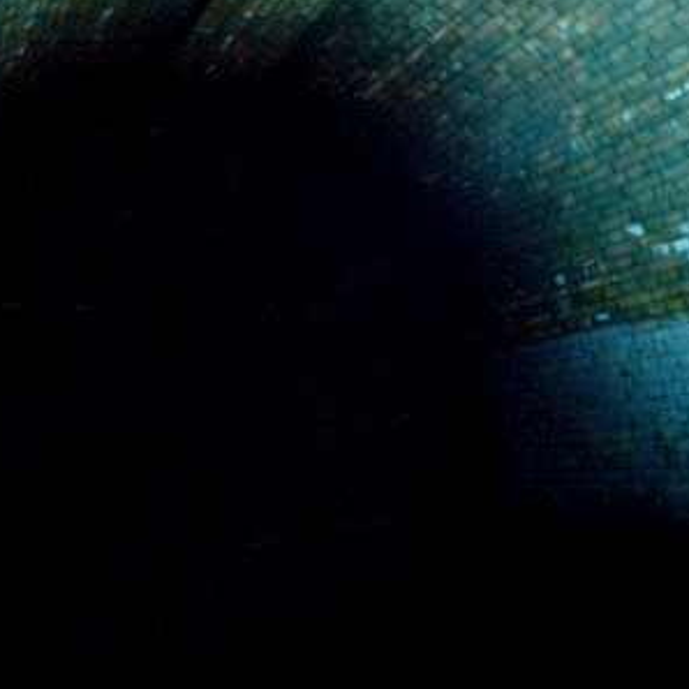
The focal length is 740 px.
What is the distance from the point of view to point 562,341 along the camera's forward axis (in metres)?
5.84

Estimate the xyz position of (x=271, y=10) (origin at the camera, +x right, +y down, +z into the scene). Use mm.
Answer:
(-500, -2302, 4877)

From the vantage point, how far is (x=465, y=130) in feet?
19.1

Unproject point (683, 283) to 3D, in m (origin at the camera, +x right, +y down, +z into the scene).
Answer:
(2.22, -0.43, 4.87)

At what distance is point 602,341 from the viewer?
5510mm

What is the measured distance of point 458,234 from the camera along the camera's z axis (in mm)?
6568

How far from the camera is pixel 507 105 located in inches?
212

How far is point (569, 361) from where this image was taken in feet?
19.0

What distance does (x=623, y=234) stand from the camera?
5191 millimetres

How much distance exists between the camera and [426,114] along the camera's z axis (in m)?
5.91

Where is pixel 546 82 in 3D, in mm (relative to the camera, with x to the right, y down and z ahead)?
(1412, -1853, 5050)

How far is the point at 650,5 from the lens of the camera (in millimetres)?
4253
